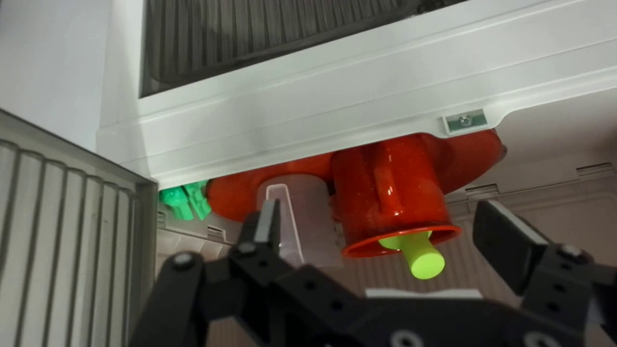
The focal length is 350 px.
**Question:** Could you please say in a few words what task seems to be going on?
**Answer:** Handling dishes with a gripper

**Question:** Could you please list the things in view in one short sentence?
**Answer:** In view are a red mug, a red plate, a translucent cup, a bright green object, a small teal-green item, ribbed panels, a white frame and a black gripper.

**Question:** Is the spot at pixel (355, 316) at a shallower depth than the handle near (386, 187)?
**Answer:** Yes

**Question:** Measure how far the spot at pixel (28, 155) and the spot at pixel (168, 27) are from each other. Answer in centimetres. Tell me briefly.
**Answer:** Roughly 16.3 centimetres.

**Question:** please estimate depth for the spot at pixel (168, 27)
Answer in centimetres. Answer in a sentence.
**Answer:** It's roughly 27.0 centimetres from the lens.

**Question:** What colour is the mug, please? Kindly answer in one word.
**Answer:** Red

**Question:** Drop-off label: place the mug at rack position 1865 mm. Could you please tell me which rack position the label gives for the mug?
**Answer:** The label gives a rack position of 1865 mm.

